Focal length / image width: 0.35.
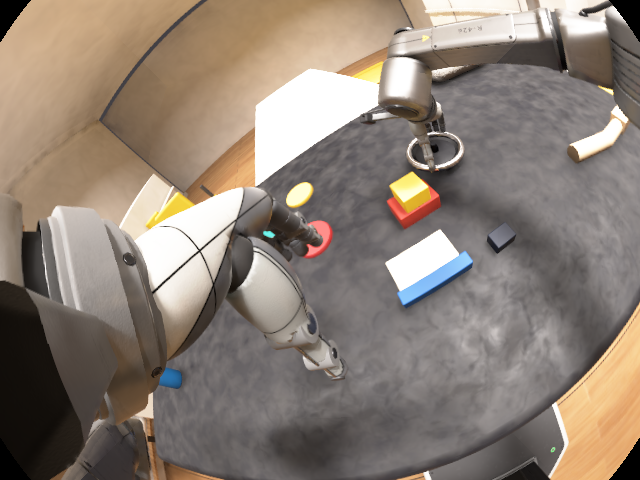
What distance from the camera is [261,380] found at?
40.4 centimetres

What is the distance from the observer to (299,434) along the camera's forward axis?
0.301 meters

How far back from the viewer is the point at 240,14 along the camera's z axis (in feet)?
8.784

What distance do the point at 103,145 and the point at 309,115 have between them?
480.4 centimetres

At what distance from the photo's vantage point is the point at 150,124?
3698 millimetres

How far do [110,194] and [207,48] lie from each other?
11.144ft

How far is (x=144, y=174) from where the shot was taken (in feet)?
12.171

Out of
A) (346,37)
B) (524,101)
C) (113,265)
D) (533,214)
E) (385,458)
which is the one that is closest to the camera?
(113,265)

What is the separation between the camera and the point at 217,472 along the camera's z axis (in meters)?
0.301

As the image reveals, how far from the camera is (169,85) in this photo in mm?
3279

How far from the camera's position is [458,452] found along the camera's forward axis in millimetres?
173

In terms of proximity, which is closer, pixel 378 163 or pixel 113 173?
pixel 378 163

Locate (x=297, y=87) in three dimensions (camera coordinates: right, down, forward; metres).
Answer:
(-0.186, -1.261, 1.575)

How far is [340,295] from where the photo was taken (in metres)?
0.423

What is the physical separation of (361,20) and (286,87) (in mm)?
3803

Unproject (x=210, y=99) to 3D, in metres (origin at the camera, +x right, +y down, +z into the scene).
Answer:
(-2.368, -3.038, 3.846)

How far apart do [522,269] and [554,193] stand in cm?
18.9

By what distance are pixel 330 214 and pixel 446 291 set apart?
1.078 ft

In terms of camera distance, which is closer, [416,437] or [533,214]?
[416,437]

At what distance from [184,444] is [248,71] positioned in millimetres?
5381

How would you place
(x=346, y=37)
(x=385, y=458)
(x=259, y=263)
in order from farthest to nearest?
(x=346, y=37) > (x=385, y=458) > (x=259, y=263)

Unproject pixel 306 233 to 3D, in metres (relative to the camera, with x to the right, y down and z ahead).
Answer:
(-0.011, -0.005, 0.190)

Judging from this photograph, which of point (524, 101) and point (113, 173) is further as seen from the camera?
point (113, 173)
